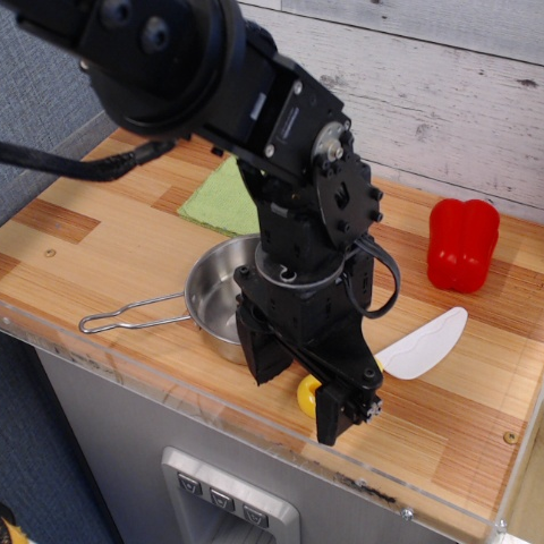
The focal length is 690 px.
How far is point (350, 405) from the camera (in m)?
0.33
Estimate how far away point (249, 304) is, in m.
0.36
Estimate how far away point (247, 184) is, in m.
0.29
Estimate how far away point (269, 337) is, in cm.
37.3
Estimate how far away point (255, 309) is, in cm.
36.2
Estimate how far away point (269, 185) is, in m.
0.29
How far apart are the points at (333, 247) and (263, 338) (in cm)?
10.2
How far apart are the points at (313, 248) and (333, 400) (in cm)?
7.9
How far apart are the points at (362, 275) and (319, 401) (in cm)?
6.4
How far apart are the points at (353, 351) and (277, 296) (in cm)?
4.4
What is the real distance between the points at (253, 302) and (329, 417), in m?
0.07
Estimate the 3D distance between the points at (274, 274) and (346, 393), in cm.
6.9
